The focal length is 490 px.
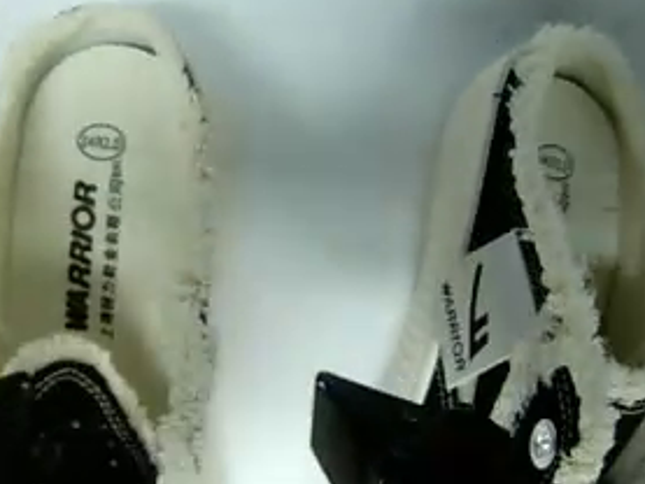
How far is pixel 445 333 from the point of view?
15.0 centimetres

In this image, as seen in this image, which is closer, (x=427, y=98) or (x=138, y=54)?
(x=138, y=54)

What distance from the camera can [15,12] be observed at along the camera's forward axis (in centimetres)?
16.4

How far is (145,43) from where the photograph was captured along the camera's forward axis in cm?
12.8

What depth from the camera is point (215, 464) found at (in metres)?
0.179

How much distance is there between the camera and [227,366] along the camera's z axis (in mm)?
178

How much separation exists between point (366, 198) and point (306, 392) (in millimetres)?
75

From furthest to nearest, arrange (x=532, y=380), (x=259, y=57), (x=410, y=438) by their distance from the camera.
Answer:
(x=259, y=57) > (x=532, y=380) > (x=410, y=438)

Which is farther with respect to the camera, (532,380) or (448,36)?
(448,36)

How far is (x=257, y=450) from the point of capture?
0.592 ft

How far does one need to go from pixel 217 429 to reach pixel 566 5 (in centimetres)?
23.1

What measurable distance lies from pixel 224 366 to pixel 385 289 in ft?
0.216

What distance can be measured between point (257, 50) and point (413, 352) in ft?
0.407

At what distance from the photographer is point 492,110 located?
0.150 meters

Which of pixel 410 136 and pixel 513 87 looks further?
pixel 410 136

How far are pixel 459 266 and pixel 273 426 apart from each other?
0.300ft

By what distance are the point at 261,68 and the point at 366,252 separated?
78 mm

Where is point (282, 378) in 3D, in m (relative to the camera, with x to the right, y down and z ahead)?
(-0.013, 0.051, 0.180)

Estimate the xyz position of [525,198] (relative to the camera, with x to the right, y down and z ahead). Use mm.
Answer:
(57, -11, 129)

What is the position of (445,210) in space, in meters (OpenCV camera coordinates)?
(0.044, -0.010, 0.170)

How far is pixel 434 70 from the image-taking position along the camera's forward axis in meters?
0.183

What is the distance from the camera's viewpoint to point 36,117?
0.122 meters

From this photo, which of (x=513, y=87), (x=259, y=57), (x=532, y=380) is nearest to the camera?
(x=532, y=380)
